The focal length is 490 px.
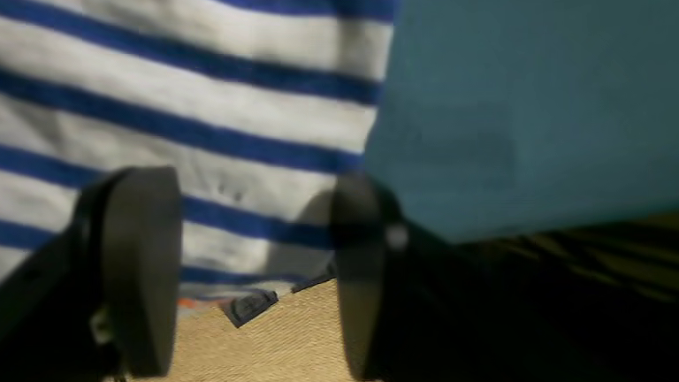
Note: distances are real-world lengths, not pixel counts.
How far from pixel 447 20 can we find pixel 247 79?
0.054 metres

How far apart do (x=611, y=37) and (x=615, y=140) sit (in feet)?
0.087

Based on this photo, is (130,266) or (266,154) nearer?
(130,266)

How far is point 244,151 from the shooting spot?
118 mm

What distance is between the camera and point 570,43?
14.1 cm

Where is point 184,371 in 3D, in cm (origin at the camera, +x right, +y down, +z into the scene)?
(-28.5, 33.4, 83.9)

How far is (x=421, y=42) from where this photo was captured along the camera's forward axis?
5.19 inches

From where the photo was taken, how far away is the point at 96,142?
0.364ft

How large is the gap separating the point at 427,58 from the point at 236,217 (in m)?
0.063

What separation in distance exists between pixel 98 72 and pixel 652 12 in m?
0.140

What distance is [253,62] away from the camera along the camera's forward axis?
0.118 m

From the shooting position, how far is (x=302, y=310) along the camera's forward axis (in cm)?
89.2

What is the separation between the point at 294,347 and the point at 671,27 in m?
0.838

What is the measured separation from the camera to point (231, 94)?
11.7 cm

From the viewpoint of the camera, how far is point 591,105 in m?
0.144

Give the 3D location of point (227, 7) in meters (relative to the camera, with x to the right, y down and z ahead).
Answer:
(-0.027, -0.043, 0.115)

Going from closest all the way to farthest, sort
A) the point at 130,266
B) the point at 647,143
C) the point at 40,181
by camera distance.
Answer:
1. the point at 130,266
2. the point at 40,181
3. the point at 647,143

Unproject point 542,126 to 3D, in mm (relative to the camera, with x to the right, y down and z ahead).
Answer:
(53, -17, 143)

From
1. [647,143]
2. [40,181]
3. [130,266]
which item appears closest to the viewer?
[130,266]

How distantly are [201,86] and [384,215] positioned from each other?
0.191ft

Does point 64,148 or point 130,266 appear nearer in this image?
point 130,266

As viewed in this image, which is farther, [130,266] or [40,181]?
[40,181]

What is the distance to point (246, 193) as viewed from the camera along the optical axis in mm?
119
